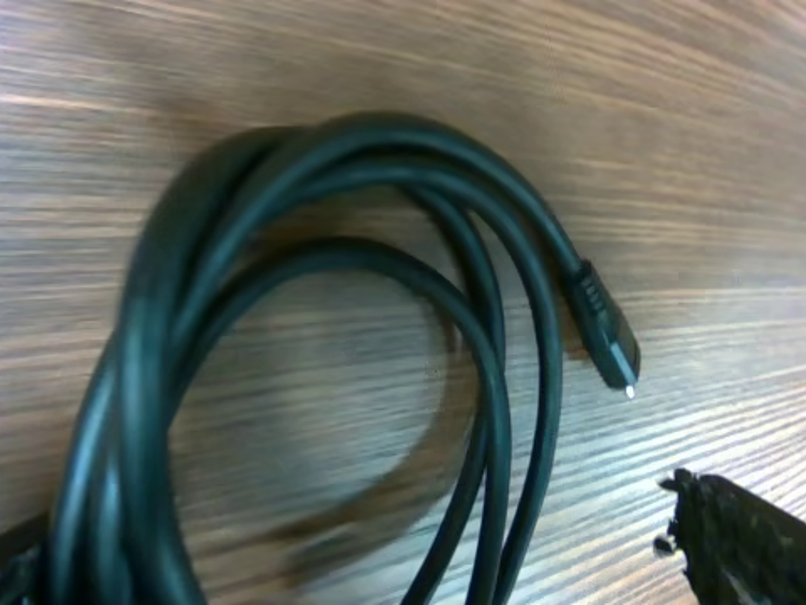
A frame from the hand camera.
The width of the plug seen at (610,341) is 12 millimeters.
